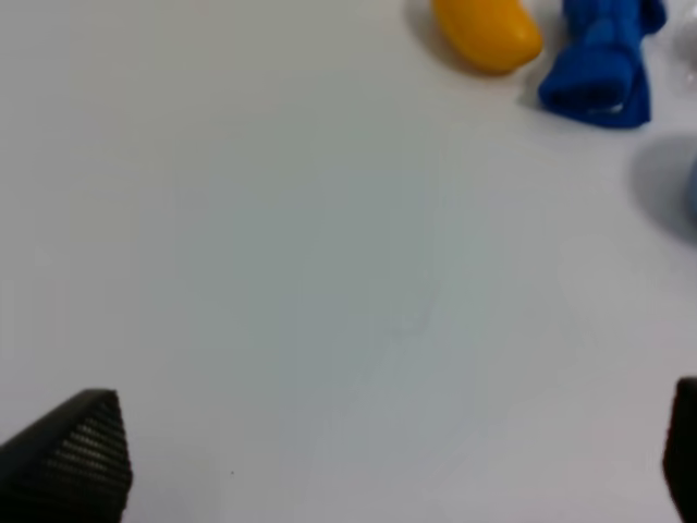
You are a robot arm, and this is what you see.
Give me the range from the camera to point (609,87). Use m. 0.473 meters
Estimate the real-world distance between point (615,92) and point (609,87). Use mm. 6 millimeters
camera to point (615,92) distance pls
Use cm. 47.4 centimeters
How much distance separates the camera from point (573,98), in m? 0.494 meters
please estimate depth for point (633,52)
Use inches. 18.5 inches
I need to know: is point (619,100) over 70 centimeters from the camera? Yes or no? no
